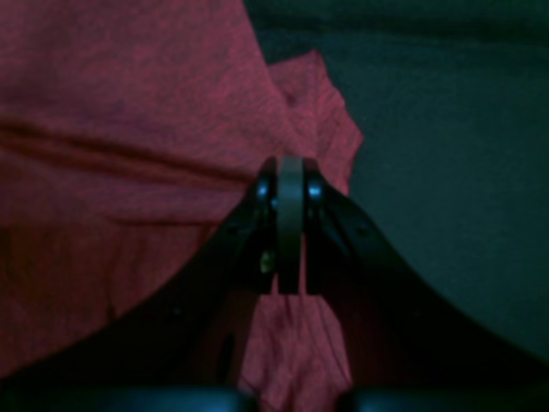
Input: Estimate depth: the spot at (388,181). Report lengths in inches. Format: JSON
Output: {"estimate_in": 6.5}
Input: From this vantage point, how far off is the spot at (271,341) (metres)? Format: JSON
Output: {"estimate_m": 0.175}
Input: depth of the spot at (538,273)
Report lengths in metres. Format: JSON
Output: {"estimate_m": 0.185}
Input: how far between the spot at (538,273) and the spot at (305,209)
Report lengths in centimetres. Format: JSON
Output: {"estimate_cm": 18.7}
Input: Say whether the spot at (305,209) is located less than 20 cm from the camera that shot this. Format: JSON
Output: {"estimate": true}
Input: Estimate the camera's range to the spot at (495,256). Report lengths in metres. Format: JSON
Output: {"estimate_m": 0.180}
